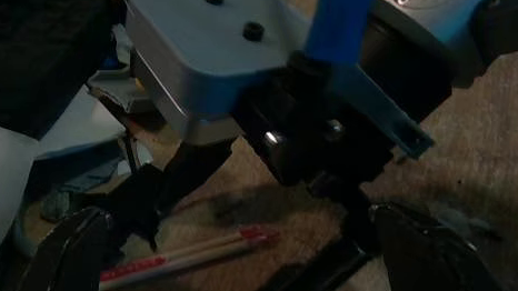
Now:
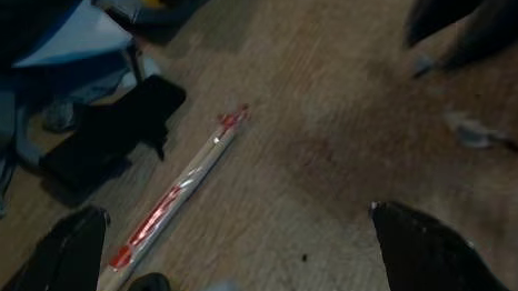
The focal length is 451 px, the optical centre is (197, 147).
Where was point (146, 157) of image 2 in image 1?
[138, 248]
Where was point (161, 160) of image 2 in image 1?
[153, 251]
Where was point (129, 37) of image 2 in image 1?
[123, 127]
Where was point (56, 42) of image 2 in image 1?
[53, 135]
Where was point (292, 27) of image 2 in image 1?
hidden
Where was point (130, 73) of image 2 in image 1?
[125, 161]
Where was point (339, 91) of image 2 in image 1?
hidden
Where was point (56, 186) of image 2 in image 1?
hidden
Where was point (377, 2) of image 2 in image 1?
hidden
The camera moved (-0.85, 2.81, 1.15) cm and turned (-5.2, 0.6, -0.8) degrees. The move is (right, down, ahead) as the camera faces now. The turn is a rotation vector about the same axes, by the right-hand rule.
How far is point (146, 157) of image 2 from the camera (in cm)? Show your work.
Same point in image 1: (138, 248)
Lens distortion: small
Without the rotation = (138, 248) rotated by (5.2, -0.6, 0.8) degrees = (133, 205)
Parallax in y = 205 - 157 = 48 px
Pixels from centre = 205 - 147 = 58 px
Depth = (focal length · move down - pixels from centre · move ahead) / parallax = (451 · 2.81 - 58 · 1.15) / 48 = (1267.31 - 66.7) / 48 = 1200.61 / 48 = 25.0 cm
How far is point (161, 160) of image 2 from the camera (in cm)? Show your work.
Same point in image 1: (153, 251)
Lens distortion: small
Without the rotation = (153, 251) rotated by (5.2, -0.6, 0.8) degrees = (148, 208)
Parallax in y = 208 - 160 = 48 px
Pixels from centre = 208 - 147 = 61 px
Depth = (focal length · move down - pixels from centre · move ahead) / parallax = (451 · 2.81 - 61 · 1.15) / 48 = (1267.31 - 70.15) / 48 = 1197.16 / 48 = 24.9 cm
